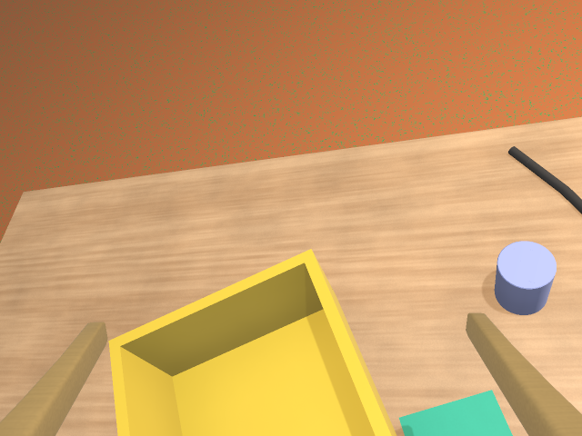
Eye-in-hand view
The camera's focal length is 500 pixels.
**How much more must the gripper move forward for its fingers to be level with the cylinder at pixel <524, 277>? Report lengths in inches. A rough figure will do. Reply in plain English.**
Looking down the gripper's axis, the fingertips are behind the cylinder at pixel <524, 277> by 5 inches.

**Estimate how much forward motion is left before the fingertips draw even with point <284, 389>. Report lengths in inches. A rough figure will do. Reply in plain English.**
The axial distance from the jaws to point <284, 389> is 5 inches.

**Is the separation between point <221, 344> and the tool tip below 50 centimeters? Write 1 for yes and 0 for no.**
1

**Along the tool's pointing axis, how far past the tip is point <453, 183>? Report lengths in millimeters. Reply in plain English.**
The fingertips would draw level with point <453, 183> after a forward move of 232 millimeters.

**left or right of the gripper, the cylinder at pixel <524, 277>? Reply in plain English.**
To bring the tool in line with the cylinder at pixel <524, 277>, nudge it right.

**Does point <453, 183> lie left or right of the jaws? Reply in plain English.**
To center on point <453, 183>, the arm must translate right.

